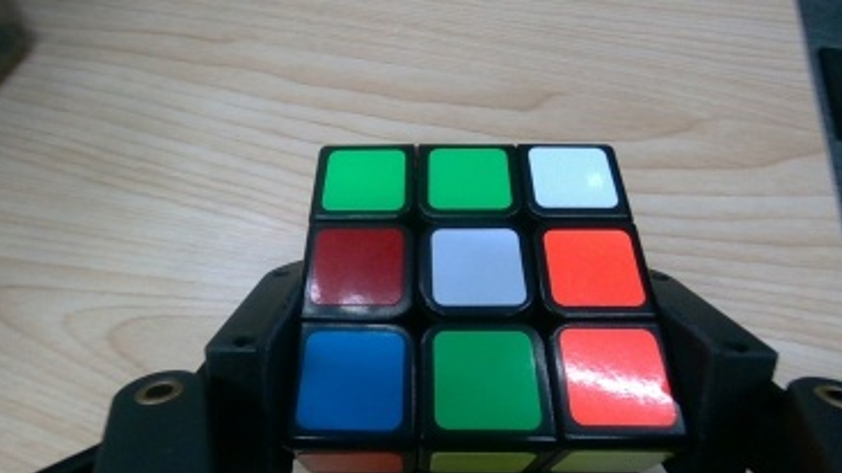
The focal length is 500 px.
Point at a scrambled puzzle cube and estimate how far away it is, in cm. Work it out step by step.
Position in the image: (483, 394)
Endpoints: (303, 324), (657, 324)
Size in pixels = 657 - 303 = 354 px
Physical size ≈ 4.9 cm
Depth = focal length * physical size / size in pixels = 500 * 4.9 / 354 = 6.9 cm
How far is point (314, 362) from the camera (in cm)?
6.7
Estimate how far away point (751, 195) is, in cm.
15.7
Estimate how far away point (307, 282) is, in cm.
7.3
